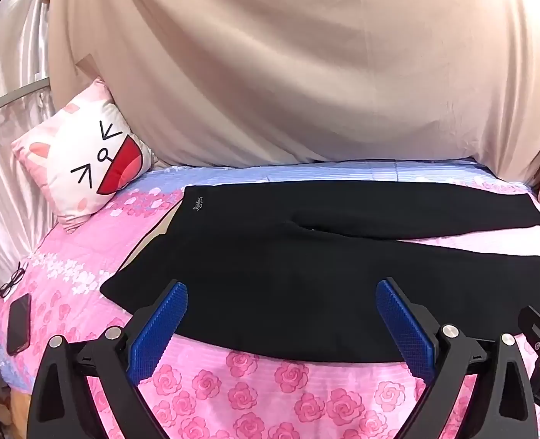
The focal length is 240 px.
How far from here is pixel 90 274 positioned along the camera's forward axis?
35.0 centimetres

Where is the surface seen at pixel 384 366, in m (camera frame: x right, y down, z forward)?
(0.119, 0.157, 0.195)

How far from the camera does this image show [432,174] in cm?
48.5

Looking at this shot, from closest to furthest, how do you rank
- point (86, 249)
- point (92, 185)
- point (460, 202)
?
point (460, 202), point (86, 249), point (92, 185)

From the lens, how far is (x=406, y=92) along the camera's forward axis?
1.171 feet

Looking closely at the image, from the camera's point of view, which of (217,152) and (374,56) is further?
(217,152)

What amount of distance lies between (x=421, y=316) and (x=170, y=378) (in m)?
0.261

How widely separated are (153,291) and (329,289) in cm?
24.8

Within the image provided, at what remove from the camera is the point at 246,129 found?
0.527 metres

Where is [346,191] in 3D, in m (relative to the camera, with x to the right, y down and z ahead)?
(0.151, -0.056, 0.453)

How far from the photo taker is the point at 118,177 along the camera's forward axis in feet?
1.881

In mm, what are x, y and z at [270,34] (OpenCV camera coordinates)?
(-4, -331, 334)

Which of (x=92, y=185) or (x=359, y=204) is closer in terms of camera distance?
(x=359, y=204)

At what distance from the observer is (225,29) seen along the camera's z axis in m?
0.333

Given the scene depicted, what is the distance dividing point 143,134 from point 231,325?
608 millimetres

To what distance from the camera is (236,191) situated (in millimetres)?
499

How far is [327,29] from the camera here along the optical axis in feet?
1.006

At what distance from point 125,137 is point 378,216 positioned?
2.206 ft

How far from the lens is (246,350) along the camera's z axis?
236 mm

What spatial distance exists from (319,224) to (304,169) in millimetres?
248

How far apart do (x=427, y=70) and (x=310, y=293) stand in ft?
1.487

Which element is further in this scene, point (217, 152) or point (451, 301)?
point (217, 152)

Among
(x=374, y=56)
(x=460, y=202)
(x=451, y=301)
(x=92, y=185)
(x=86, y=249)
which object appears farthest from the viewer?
(x=92, y=185)
